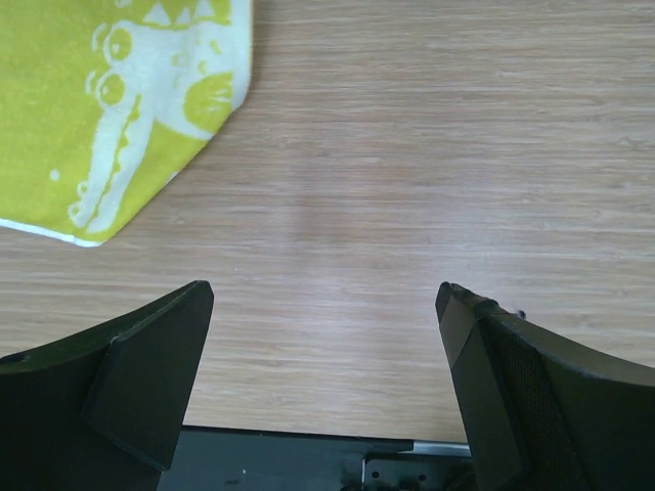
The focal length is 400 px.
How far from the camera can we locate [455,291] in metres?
0.139

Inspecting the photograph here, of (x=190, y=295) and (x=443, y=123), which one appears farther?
(x=443, y=123)

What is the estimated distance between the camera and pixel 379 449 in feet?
1.155

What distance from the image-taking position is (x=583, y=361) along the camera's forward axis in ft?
0.265

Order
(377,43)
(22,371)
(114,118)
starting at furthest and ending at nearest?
1. (114,118)
2. (377,43)
3. (22,371)

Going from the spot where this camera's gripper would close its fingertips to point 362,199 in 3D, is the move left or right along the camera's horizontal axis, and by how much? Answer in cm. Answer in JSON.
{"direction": "right", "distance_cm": 3.0}

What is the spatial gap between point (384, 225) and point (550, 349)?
24.6 cm

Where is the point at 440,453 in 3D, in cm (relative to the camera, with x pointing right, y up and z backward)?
(9.7, -18.2, -34.7)

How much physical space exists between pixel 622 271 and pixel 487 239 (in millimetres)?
111

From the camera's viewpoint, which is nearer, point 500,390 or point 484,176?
point 500,390

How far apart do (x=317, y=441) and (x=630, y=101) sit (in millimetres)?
377

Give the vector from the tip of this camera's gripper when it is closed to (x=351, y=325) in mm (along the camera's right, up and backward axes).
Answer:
(22, -51, -193)

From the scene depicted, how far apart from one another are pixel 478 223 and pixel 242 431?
0.907 feet

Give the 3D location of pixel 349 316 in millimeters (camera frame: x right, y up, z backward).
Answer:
(17, -61, -342)

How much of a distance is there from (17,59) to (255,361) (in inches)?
13.03

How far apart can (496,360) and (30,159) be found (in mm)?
406

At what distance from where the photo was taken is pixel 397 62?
31.6cm

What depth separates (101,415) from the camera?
80 millimetres

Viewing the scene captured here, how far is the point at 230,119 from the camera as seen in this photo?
33.2cm

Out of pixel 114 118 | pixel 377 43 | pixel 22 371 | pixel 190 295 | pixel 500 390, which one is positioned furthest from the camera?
pixel 114 118

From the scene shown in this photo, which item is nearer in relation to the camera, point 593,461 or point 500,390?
point 593,461

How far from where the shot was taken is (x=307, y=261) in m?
0.339

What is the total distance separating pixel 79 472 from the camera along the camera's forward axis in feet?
0.251

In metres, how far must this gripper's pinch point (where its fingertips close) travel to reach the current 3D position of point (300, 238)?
0.191

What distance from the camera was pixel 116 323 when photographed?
0.102m

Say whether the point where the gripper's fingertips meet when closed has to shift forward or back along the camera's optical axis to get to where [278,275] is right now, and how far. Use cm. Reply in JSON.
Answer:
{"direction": "forward", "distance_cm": 19.3}

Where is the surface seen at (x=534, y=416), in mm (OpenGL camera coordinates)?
(43, -36, -83)
